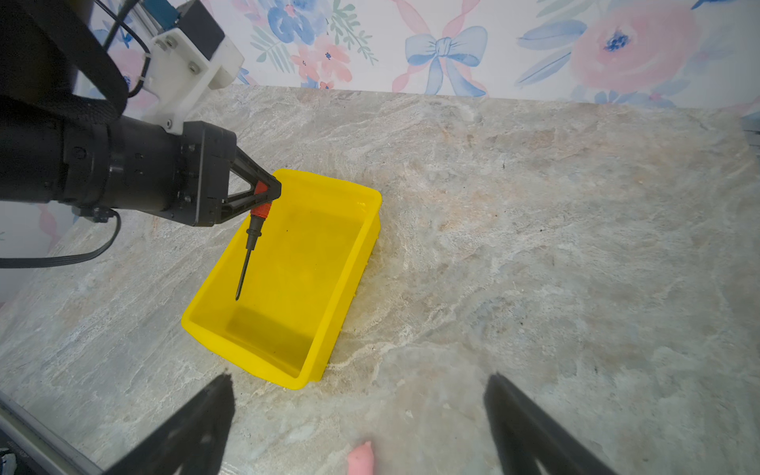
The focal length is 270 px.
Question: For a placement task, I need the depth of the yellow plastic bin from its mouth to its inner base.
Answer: 7.1 cm

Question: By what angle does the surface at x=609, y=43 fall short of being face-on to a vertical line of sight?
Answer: 86 degrees

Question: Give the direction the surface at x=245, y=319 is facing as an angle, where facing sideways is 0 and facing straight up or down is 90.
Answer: 87 degrees

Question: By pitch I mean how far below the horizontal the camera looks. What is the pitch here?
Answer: 60 degrees

